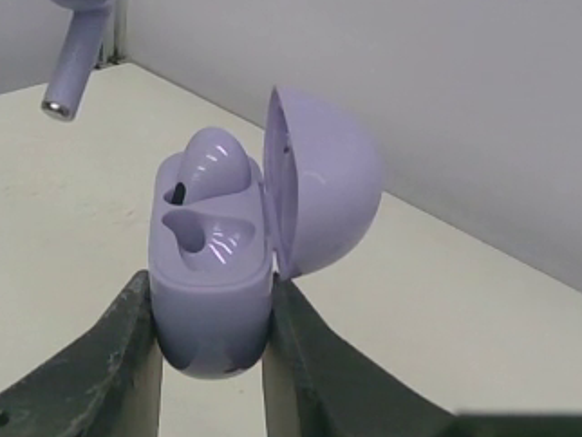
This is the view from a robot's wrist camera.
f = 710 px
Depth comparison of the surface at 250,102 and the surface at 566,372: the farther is the surface at 250,102.
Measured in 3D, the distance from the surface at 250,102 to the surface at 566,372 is 44.8 cm.
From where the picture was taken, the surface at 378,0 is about 67.2 cm away.
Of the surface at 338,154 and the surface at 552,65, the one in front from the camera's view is the surface at 338,154.
